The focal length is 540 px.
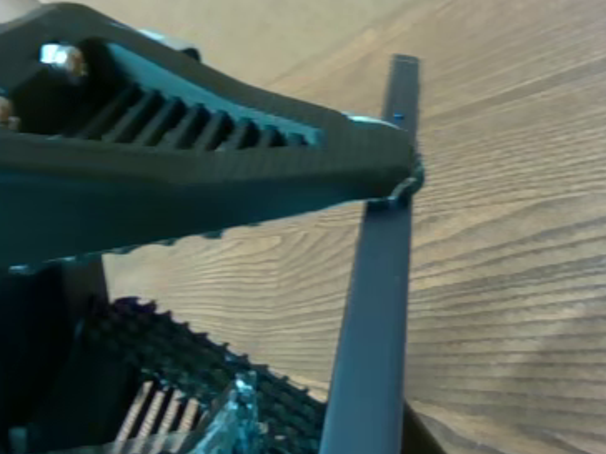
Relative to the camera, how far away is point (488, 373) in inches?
10.64

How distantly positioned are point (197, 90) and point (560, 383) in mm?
217

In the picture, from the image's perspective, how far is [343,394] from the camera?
0.220 ft

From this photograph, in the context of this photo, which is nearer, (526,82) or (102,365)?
(102,365)

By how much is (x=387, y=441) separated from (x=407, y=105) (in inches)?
2.93

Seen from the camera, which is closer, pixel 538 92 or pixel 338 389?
pixel 338 389

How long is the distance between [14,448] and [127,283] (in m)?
0.714

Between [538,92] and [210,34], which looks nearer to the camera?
[538,92]

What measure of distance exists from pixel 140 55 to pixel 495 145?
290 millimetres

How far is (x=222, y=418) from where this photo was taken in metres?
0.078

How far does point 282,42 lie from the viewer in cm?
65.9

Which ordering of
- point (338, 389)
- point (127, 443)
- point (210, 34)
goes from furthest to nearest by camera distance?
point (210, 34) > point (127, 443) > point (338, 389)

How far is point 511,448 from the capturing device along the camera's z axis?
24.2 centimetres

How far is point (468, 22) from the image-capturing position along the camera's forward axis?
1.435 ft

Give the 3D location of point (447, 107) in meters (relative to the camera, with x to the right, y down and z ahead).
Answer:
(0.110, -0.091, 0.404)

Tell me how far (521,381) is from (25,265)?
0.782 ft

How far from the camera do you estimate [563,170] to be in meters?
0.293

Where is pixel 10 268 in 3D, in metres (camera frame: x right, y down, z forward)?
(-0.039, 0.006, 0.074)

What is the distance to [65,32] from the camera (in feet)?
0.315

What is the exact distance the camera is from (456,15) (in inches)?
17.94

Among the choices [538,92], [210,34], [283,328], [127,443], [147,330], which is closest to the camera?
[127,443]

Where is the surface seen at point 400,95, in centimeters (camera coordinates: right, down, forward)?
(2.2, -2.9, 11.9)

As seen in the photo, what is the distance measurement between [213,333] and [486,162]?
30.9cm
